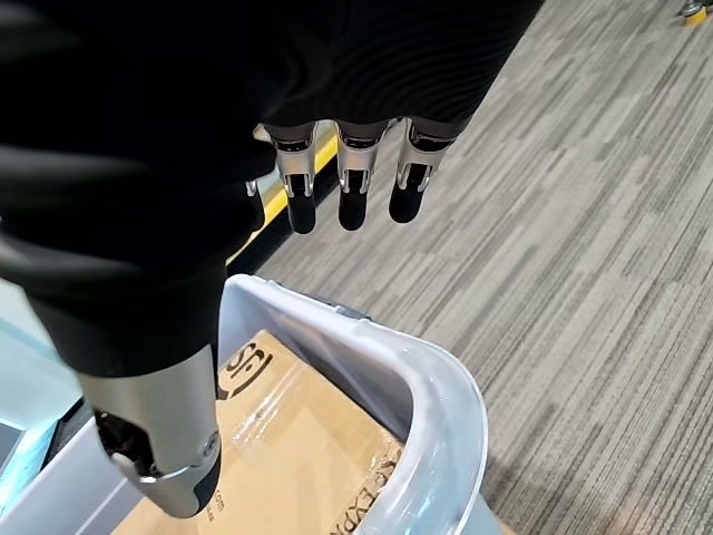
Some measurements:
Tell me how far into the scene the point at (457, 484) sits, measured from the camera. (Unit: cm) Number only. 11.0
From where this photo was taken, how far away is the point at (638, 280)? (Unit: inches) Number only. 23.4
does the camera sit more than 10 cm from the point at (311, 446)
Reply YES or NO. YES.
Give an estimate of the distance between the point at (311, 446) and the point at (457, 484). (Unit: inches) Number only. 4.1
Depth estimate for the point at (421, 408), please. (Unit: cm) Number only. 12.5
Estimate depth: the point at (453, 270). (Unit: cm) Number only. 88.1
